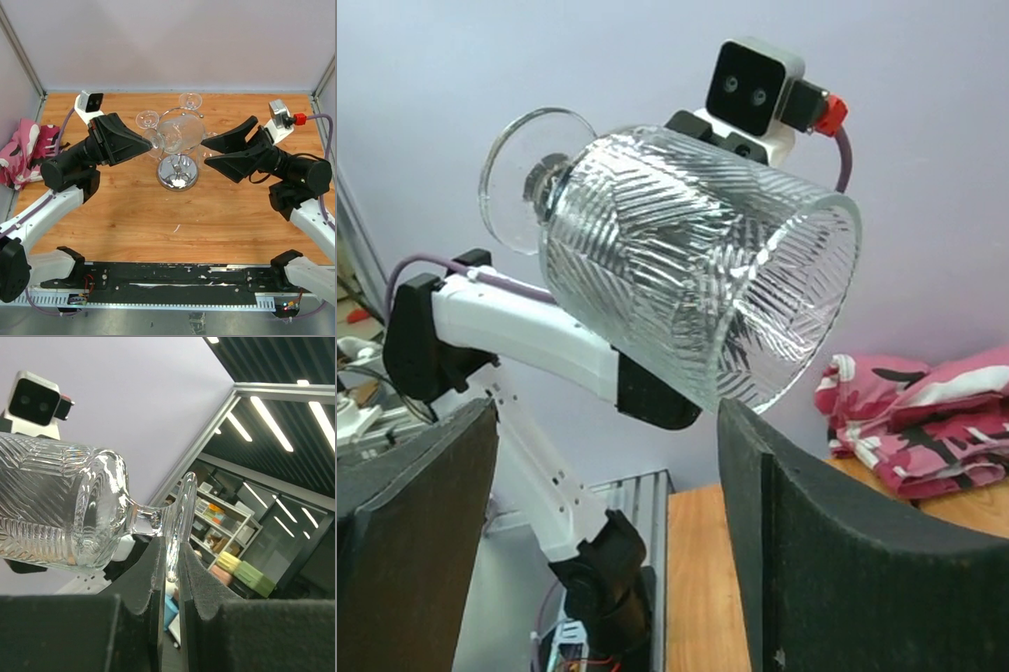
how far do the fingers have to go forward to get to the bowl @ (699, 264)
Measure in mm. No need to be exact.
25
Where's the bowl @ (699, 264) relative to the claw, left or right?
right
